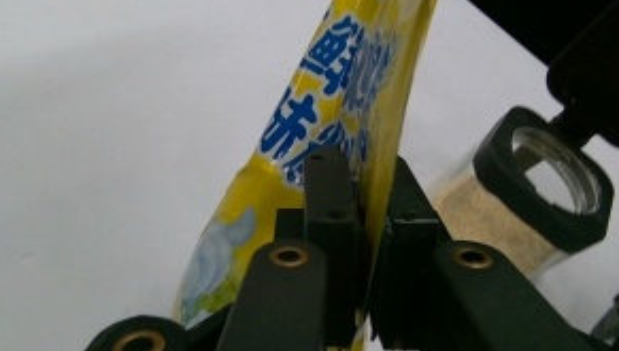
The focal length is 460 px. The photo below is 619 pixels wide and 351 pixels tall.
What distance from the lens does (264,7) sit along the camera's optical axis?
0.368 m

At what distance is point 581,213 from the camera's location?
0.240 metres

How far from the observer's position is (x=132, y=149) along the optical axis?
24.6cm

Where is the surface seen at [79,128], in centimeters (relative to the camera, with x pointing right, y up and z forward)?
(-12.1, 2.5, 24.0)

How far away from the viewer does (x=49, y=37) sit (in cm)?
26.7

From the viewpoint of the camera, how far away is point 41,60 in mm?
255

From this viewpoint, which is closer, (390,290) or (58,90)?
(390,290)

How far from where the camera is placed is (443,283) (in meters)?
0.071

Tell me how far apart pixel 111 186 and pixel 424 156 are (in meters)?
0.217

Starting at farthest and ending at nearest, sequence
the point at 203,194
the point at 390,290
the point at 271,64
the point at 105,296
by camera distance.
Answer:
the point at 271,64 > the point at 203,194 > the point at 105,296 > the point at 390,290

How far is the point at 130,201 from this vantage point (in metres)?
0.229

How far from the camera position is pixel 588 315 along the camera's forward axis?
12.38 inches

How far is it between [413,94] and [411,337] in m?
0.322

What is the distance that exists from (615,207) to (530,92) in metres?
0.134

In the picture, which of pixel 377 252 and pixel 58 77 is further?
pixel 58 77

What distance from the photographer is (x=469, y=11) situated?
1.696ft

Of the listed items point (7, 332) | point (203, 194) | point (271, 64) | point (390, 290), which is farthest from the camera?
point (271, 64)

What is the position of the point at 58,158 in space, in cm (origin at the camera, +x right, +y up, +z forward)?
(-12.4, 0.8, 22.6)

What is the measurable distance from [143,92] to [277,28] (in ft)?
0.433

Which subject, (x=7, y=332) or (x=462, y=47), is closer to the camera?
(x=7, y=332)

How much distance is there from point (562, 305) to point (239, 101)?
0.255 m

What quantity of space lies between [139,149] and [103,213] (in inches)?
1.71

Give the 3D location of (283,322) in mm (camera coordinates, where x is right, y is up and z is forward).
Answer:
(-3, -19, 61)
